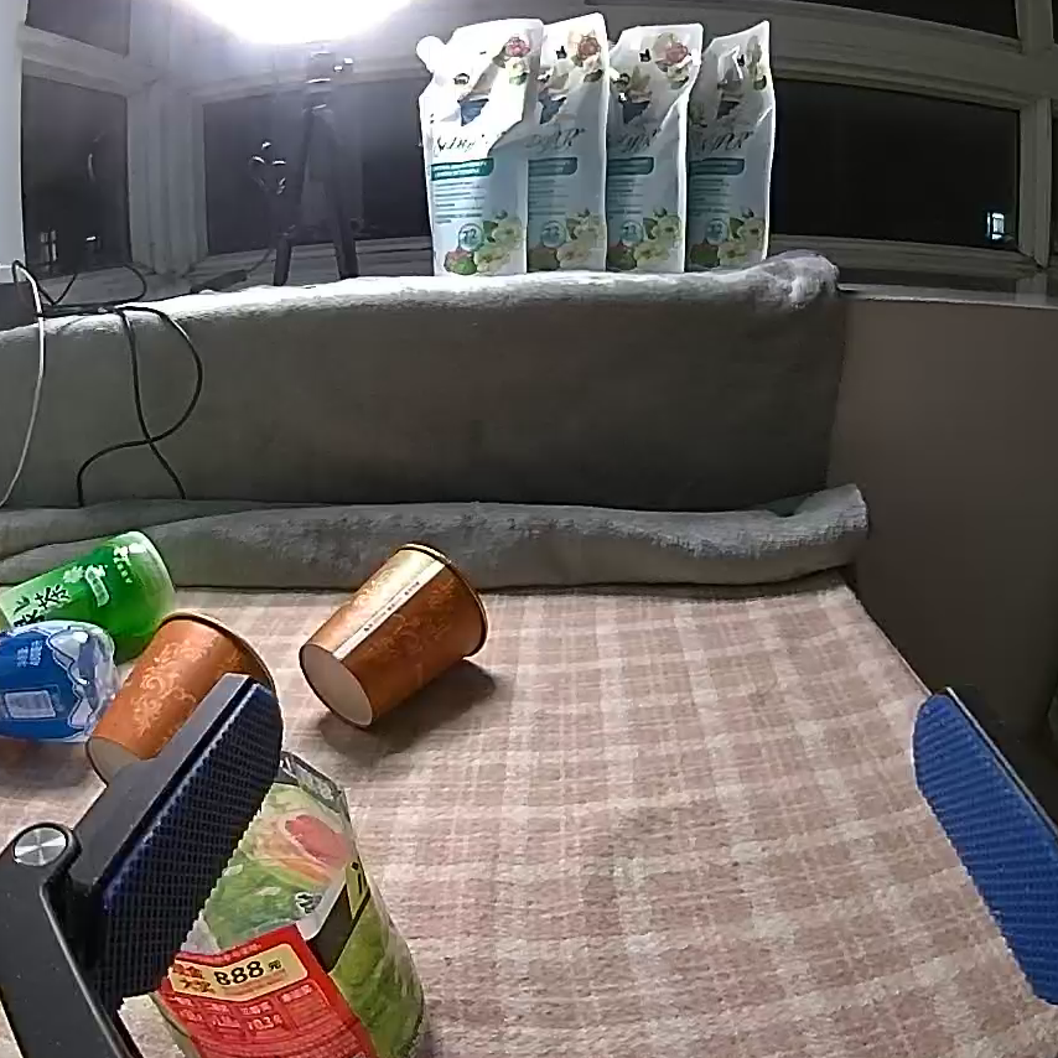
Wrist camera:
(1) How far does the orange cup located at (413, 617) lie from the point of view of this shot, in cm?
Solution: 37.2 cm
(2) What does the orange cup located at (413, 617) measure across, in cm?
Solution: 5.8 cm
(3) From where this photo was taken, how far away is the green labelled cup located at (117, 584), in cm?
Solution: 40.2 cm
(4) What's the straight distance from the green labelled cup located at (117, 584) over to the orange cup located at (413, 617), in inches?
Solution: 8.1 in
